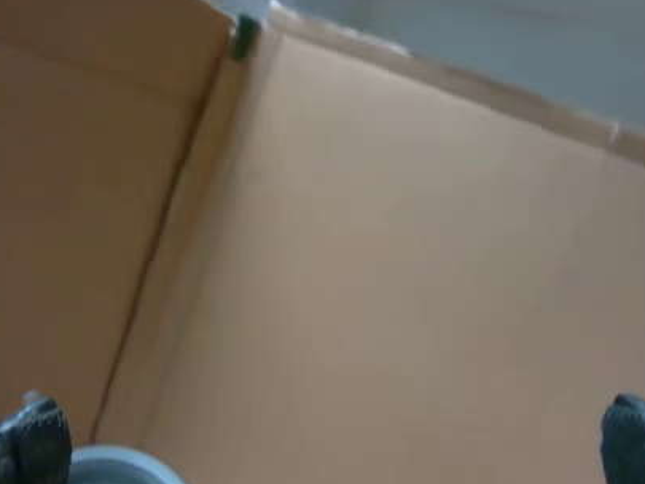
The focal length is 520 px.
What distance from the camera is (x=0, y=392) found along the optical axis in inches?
26.63

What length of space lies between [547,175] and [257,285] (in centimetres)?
44.3

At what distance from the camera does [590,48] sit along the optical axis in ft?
5.592

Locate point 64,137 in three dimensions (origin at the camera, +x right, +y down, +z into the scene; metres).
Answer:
(-0.304, -0.123, 0.618)

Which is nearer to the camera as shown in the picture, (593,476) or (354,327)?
(593,476)

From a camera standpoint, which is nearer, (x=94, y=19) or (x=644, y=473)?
(x=644, y=473)

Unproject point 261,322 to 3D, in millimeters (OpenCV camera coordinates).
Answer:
(-92, 124, 802)

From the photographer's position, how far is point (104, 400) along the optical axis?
0.853 meters

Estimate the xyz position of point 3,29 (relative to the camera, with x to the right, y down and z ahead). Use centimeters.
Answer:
(-31.7, -21.2, 52.1)

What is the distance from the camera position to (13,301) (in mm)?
643

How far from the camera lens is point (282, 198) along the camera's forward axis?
0.782m

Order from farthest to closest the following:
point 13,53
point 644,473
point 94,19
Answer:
point 94,19
point 13,53
point 644,473

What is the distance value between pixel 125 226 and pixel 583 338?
62.1 cm

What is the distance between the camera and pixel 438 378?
67.8cm

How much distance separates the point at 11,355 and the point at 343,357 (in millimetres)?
435

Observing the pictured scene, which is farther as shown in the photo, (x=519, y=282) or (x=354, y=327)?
(x=354, y=327)

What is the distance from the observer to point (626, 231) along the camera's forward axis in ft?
1.887

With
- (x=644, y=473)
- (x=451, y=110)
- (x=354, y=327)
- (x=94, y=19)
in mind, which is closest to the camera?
(x=644, y=473)

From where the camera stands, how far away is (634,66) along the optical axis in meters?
1.620

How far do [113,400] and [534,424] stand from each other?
2.134 feet

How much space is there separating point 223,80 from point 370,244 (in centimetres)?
33.5

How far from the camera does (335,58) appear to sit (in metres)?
0.739

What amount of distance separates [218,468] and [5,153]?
0.571 m
